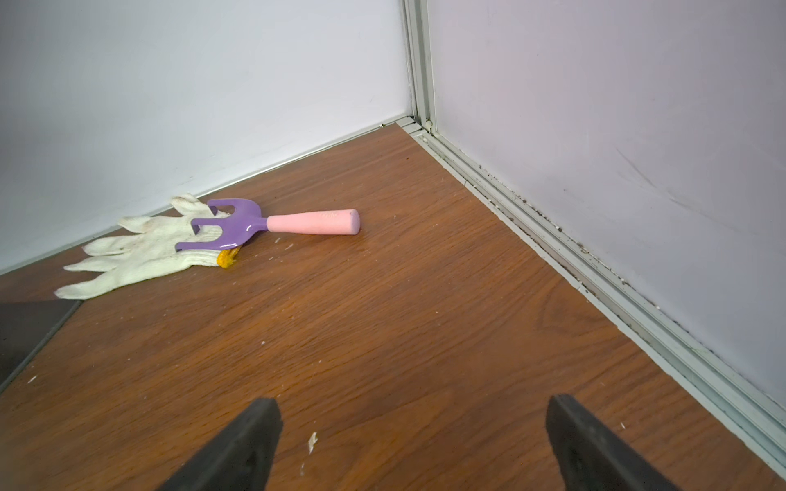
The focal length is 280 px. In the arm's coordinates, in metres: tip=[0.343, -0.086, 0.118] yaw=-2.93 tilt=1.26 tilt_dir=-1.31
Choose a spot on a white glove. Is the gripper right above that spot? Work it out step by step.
White glove: at (140, 251)
Going straight down, the gripper lands at: (429, 467)
Offset right in the picture ≈ -0.347 m
Offset up in the picture ≈ 0.209 m
Picture right, in the arm's axes = (cos(yaw), sin(yaw)) = (cos(-2.93), sin(-2.93)) = (-0.978, -0.210)
Picture up, in the arm's axes = (-sin(yaw), cos(yaw)) = (0.210, -0.978)
Move = offset right × picture right + offset up × picture up = -0.347 × (-0.978, -0.210) + 0.209 × (0.210, -0.978) = (0.383, -0.132) m
Goal = tip + move = (0.343, -0.086) + (0.383, -0.132) = (0.726, -0.218) m
Length of the move = √(0.383² + (-0.132)²) = 0.405 m
Lined up (within 0.02 m)? 0.405 ≥ 0.02, so no
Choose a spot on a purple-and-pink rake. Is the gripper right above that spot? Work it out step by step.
Purple-and-pink rake: at (272, 223)
Going straight down, the gripper lands at: (429, 467)
Offset right in the picture ≈ -0.170 m
Offset up in the picture ≈ 0.222 m
Picture right, in the arm's axes = (cos(yaw), sin(yaw)) = (cos(-2.93), sin(-2.93)) = (-0.978, -0.210)
Picture up, in the arm's axes = (-sin(yaw), cos(yaw)) = (0.210, -0.978)
Move = offset right × picture right + offset up × picture up = -0.170 × (-0.978, -0.210) + 0.222 × (0.210, -0.978) = (0.213, -0.181) m
Goal = tip + move = (0.343, -0.086) + (0.213, -0.181) = (0.556, -0.267) m
Length of the move = √(0.213² + (-0.181)²) = 0.280 m
Lined up (within 0.02 m)? 0.280 ≥ 0.02, so no
